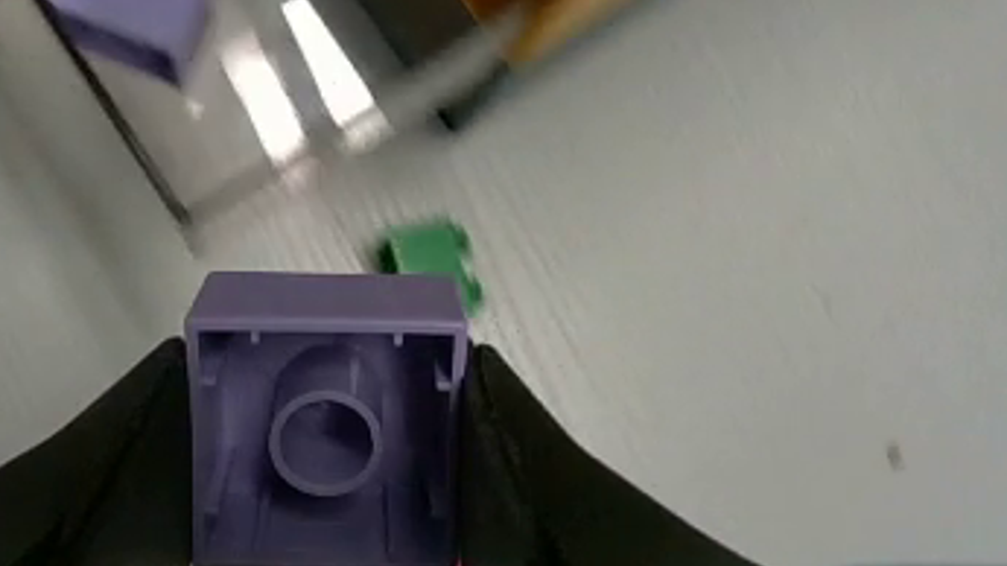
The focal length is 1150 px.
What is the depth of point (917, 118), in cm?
39.8
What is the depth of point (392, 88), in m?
0.375
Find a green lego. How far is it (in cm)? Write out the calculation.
Position in the image: (433, 246)
Edges: (389, 232), (473, 274)
Size in the image = √((473 − 389)² + (274 − 232)²) = 94 px
Physical size ≈ 2.8 cm
Depth = focal length × physical size / size in the image = 1150 × 2.8 / 94 = 34.3 cm
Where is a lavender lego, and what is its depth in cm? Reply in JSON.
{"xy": [129, 4], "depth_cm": 24.8}
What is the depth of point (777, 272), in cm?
38.4
